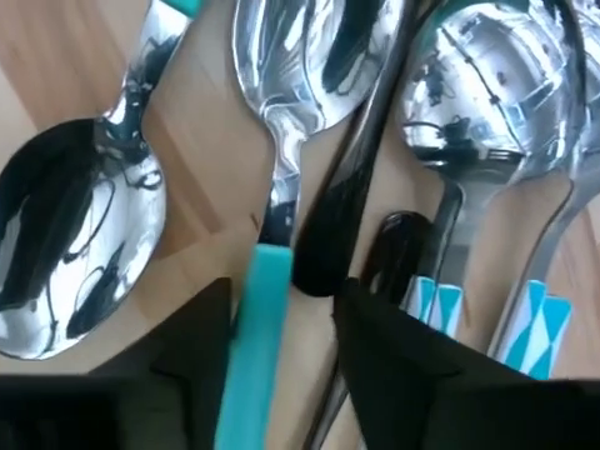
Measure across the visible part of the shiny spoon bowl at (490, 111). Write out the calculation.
Real span ≈ 4.0 cm
Opposite edges: (406, 143), (575, 143)
Span in the image = 575 - 406 = 169 px
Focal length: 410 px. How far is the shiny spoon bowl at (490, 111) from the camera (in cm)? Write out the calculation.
Depth = focal length × real span / span in the image = 410 × 4.0 / 169 = 9.7 cm
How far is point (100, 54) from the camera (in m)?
0.096
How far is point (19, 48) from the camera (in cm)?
9.4
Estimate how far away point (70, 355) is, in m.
0.111
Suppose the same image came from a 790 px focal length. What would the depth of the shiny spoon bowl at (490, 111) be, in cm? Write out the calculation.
Depth = focal length × real span / span in the image = 790 × 4.0 / 169 = 18.7 cm
